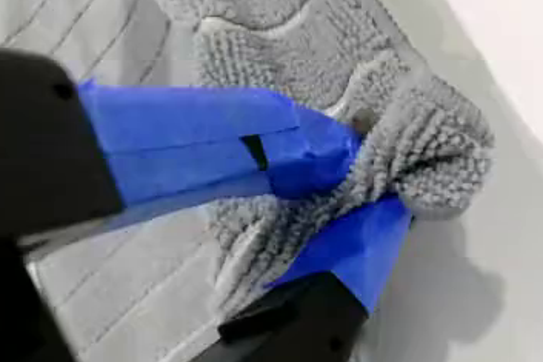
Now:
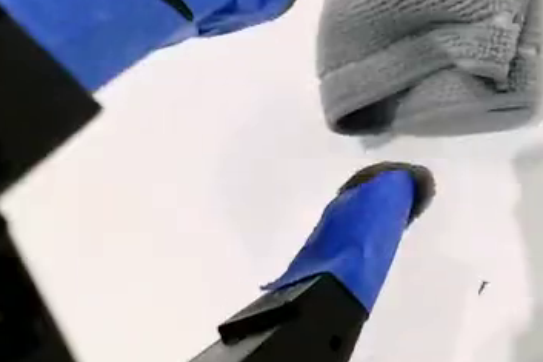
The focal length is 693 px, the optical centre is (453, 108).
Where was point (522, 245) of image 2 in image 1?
out of view
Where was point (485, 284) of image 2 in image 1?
out of view
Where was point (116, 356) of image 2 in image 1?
out of view
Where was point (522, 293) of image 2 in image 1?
out of view
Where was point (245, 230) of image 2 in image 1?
out of view
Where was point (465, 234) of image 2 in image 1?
out of view
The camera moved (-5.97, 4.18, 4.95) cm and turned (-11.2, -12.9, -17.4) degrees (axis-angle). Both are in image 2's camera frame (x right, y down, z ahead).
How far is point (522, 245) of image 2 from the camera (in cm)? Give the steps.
Same point in image 1: out of view, so can't triangulate
Depth ~ 22.2 cm
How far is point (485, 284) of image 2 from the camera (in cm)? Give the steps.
Same point in image 1: out of view, so can't triangulate
Depth ~ 22.9 cm
